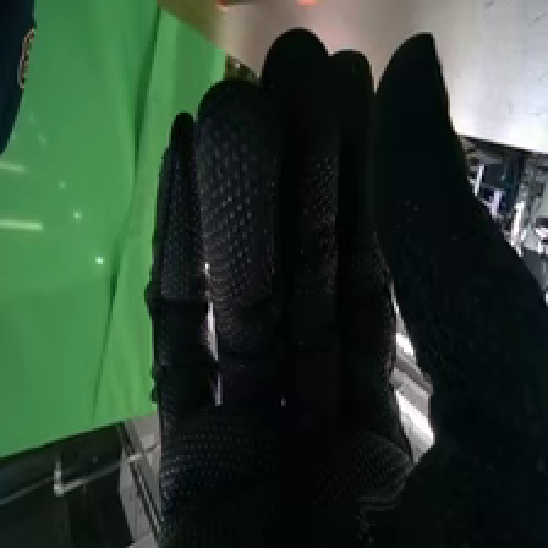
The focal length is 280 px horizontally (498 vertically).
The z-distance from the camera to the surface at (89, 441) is 110.9 inches.
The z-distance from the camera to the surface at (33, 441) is 53.1 inches.
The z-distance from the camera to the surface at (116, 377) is 55.7 inches.
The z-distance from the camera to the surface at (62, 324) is 51.5 inches.
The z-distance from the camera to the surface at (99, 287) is 54.5 inches.
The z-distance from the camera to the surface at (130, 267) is 50.1 inches.
